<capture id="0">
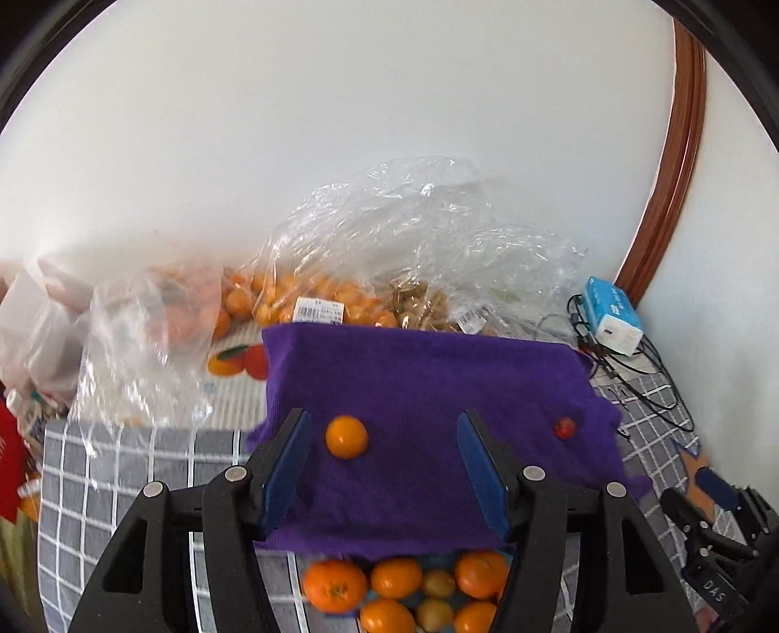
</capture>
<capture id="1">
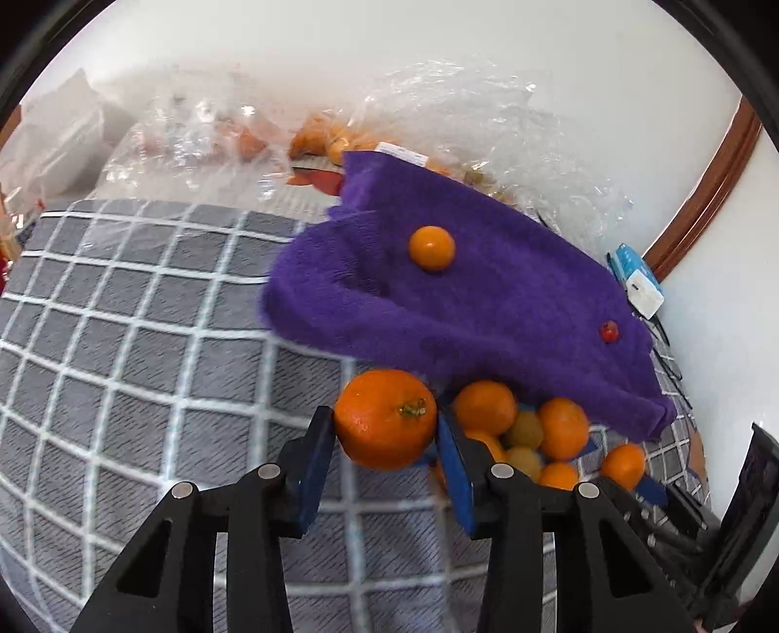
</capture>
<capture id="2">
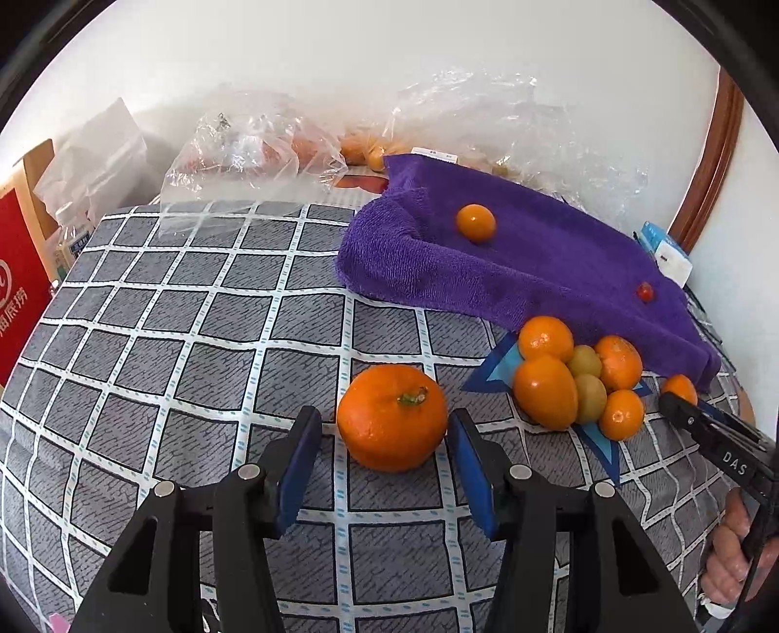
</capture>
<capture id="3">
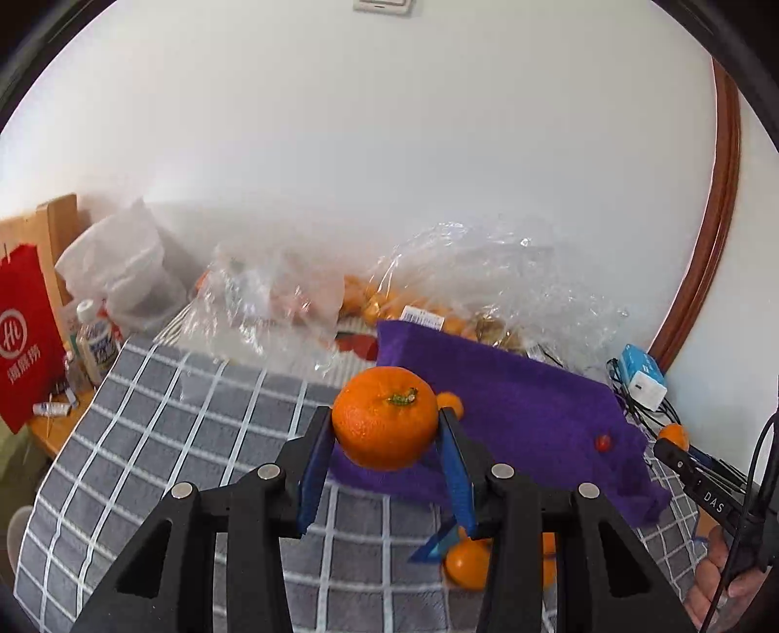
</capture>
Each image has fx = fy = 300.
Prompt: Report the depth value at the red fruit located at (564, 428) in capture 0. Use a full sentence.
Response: The distance between the camera and the red fruit located at (564, 428) in capture 0 comes out to 25.7 cm.

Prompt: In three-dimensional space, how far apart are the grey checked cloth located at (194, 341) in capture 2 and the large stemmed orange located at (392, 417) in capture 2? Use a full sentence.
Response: The distance from the grey checked cloth located at (194, 341) in capture 2 to the large stemmed orange located at (392, 417) in capture 2 is 11.3 cm.

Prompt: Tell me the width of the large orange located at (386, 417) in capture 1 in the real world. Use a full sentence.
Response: The real-world width of the large orange located at (386, 417) in capture 1 is close to 3.8 cm.

